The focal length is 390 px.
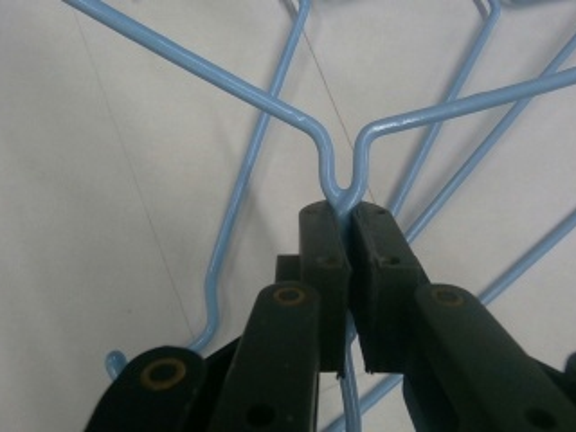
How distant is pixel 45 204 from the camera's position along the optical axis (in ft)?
0.533

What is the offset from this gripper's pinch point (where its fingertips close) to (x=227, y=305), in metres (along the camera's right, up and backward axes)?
(-0.039, -0.031, -0.051)

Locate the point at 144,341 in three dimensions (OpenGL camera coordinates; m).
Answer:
(-0.057, -0.050, -0.160)

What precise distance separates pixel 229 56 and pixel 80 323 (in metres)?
0.128

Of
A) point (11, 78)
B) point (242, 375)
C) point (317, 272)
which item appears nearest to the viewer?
point (242, 375)

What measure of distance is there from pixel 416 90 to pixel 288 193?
7.7cm

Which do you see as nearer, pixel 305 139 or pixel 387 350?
pixel 387 350

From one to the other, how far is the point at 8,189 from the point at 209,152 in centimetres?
8.2

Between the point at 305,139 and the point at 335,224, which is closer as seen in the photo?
the point at 335,224

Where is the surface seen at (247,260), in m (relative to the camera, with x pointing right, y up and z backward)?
(-0.017, -0.019, -0.166)

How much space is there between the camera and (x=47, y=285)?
15.9 cm

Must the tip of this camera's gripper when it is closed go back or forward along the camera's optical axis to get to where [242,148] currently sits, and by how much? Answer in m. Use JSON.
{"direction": "forward", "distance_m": 0.059}

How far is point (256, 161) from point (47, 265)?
3.70 inches

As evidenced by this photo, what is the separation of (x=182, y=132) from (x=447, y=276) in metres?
0.132

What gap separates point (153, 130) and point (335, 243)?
0.390ft

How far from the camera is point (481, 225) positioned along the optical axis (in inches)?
6.86

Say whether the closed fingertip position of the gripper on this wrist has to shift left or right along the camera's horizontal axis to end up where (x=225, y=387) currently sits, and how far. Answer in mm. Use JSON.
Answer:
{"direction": "left", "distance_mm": 22}

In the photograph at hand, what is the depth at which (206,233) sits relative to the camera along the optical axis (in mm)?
166

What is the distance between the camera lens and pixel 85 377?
0.157 meters

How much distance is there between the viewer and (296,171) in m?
0.171

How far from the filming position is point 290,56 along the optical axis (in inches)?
6.88

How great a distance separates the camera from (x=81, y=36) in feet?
0.559

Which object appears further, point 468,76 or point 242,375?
point 468,76

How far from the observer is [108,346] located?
0.159m

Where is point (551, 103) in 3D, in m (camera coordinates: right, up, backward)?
(0.128, 0.055, -0.183)

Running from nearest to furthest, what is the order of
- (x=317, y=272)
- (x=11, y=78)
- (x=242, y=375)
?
(x=242, y=375), (x=317, y=272), (x=11, y=78)

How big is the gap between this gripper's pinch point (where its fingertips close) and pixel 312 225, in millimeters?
26
